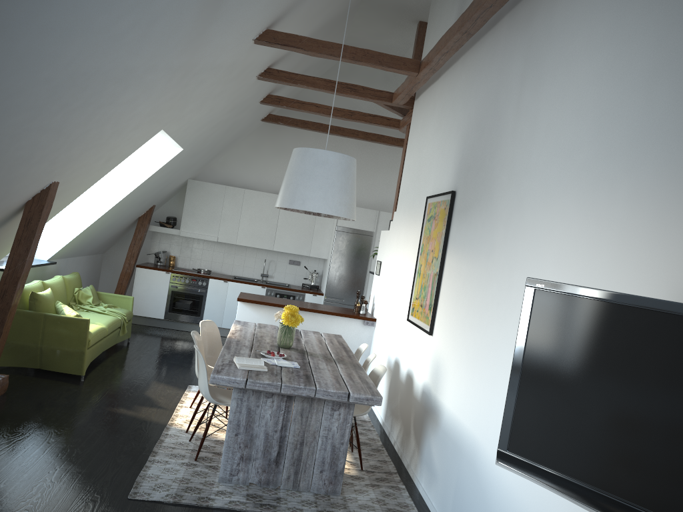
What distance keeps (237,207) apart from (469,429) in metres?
6.56

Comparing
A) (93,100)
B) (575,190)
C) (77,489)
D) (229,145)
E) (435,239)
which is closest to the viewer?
(575,190)

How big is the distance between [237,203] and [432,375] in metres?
5.69

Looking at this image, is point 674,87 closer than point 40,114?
Yes

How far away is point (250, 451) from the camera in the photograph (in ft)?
13.2

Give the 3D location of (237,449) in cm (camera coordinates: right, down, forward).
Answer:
(-71, 131, 401)

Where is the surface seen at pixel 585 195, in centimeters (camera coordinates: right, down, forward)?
(113, -28, 275)

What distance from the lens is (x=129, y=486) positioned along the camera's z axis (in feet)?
12.3

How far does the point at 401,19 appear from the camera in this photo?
771 centimetres

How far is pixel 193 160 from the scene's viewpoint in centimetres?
839

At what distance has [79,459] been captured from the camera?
4030mm

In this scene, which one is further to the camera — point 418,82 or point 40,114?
point 418,82

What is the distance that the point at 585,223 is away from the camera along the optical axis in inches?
107

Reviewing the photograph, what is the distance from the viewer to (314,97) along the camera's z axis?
10002 mm

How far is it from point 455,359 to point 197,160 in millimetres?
5717

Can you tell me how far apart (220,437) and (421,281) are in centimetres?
216

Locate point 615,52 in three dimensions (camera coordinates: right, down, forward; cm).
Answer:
(125, -93, 269)

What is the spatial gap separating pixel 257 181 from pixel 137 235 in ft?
7.03

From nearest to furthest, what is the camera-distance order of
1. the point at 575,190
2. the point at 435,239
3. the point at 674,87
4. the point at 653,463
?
the point at 653,463
the point at 674,87
the point at 575,190
the point at 435,239

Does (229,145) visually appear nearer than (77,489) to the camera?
No

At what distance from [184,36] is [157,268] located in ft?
17.6

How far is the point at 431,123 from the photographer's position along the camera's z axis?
5.99 m

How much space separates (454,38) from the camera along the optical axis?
15.4 feet
